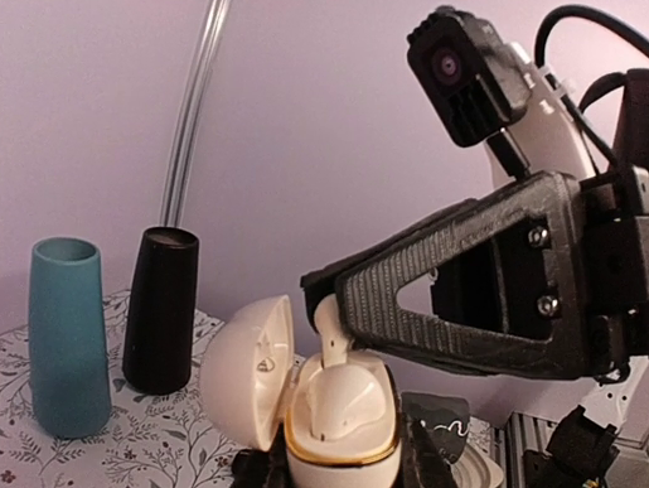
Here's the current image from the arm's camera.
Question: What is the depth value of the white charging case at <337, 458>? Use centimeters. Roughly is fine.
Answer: 7 centimeters, roughly.

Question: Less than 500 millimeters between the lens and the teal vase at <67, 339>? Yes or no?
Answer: Yes

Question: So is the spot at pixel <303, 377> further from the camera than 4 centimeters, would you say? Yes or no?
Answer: Yes

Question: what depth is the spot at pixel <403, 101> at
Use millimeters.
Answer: Its depth is about 651 millimeters.

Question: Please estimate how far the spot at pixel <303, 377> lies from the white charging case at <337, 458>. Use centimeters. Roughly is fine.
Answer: I get 2 centimeters.

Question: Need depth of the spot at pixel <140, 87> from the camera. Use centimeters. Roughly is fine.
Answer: Its depth is about 65 centimeters.

